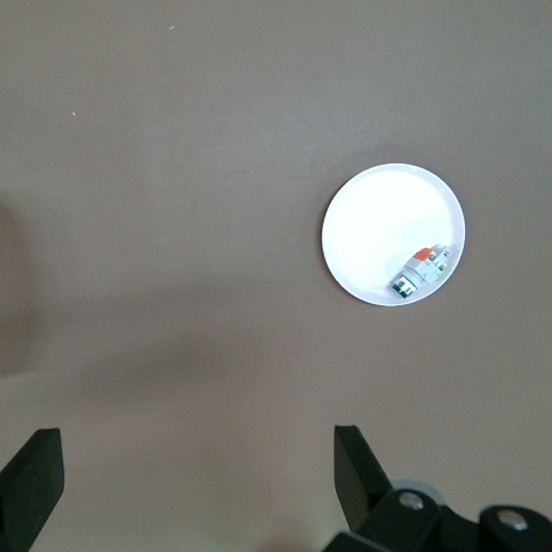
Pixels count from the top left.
Before I do anything, I need to know how wide the plate is. Answer: About 186 mm.
